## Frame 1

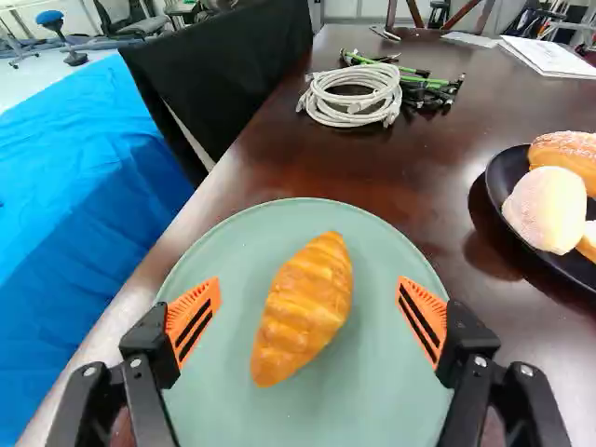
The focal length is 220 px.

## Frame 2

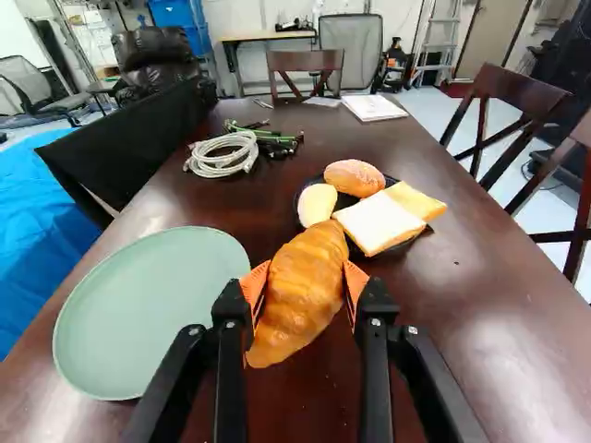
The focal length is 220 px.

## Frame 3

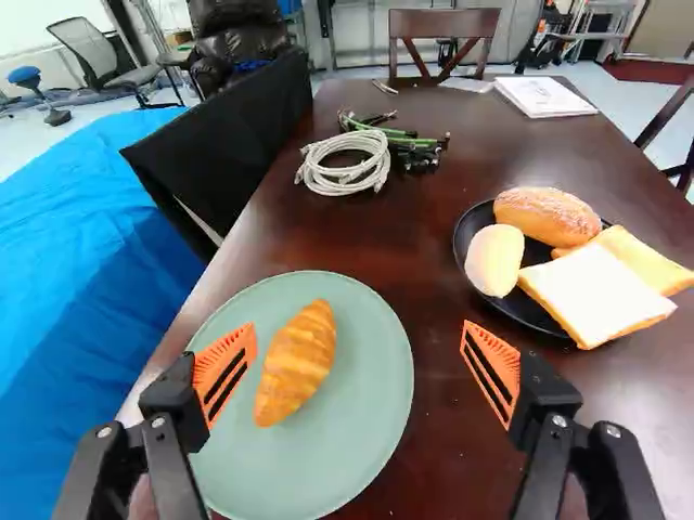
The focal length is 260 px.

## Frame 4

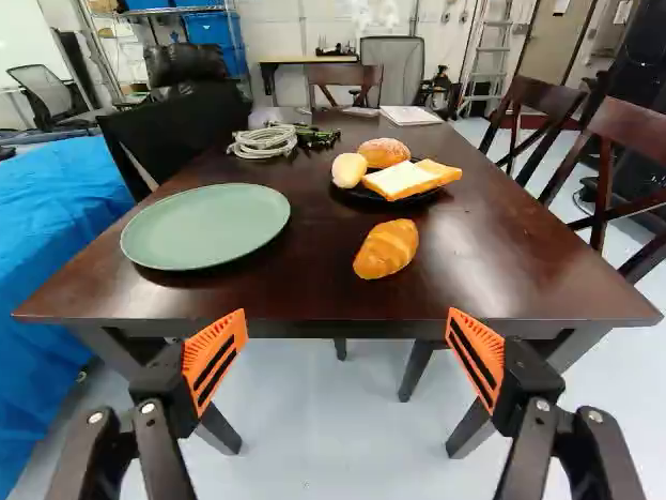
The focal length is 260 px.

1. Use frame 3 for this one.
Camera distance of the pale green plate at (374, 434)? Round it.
The distance from the camera to the pale green plate at (374, 434) is 24 cm.
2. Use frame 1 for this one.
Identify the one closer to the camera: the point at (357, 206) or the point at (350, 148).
Looking at the point at (357, 206) and the point at (350, 148), what sits nearer the lens is the point at (357, 206).
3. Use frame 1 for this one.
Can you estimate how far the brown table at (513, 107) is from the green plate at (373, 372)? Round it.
The distance separating the green plate at (373, 372) and the brown table at (513, 107) is roughly 56 cm.
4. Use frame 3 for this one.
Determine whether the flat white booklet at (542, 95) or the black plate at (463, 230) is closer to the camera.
Of the flat white booklet at (542, 95) and the black plate at (463, 230), the shallower in depth is the black plate.
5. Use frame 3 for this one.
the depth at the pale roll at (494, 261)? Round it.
The camera sees the pale roll at (494, 261) at a depth of 31 cm.
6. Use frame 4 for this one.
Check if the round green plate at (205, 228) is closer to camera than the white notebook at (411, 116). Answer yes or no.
yes
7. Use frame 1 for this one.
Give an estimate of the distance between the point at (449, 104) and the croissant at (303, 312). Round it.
The direct distance between the point at (449, 104) and the croissant at (303, 312) works out to 48 cm.
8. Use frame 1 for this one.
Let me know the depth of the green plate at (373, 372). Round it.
Relative to the camera, the green plate at (373, 372) sits at a depth of 17 cm.
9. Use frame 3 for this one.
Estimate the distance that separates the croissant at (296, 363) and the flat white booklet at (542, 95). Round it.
Straight-line distance, the croissant at (296, 363) to the flat white booklet at (542, 95): 94 cm.
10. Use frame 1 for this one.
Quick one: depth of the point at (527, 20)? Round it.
The image puts the point at (527, 20) at a depth of 264 cm.
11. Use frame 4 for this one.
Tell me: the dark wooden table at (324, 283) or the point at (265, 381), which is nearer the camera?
Checking the dark wooden table at (324, 283) against the point at (265, 381), the one with less depth is the dark wooden table at (324, 283).
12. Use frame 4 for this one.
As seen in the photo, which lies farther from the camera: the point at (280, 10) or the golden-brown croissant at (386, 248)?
Seen from the camera, of the point at (280, 10) and the golden-brown croissant at (386, 248) the further one is the point at (280, 10).
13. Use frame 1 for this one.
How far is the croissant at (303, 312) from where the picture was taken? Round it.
The camera sees the croissant at (303, 312) at a depth of 16 cm.
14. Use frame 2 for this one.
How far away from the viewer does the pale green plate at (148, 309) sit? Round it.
Looking through the camera, the pale green plate at (148, 309) is about 30 cm away.
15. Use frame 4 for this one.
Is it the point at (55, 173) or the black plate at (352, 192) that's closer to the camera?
Between the point at (55, 173) and the black plate at (352, 192), the one more in the foreground is the black plate at (352, 192).
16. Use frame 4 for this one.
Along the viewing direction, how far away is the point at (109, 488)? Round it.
The depth of the point at (109, 488) is 9 cm.
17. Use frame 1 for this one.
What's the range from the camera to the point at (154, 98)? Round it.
The point at (154, 98) lies at roughly 37 cm from the camera.
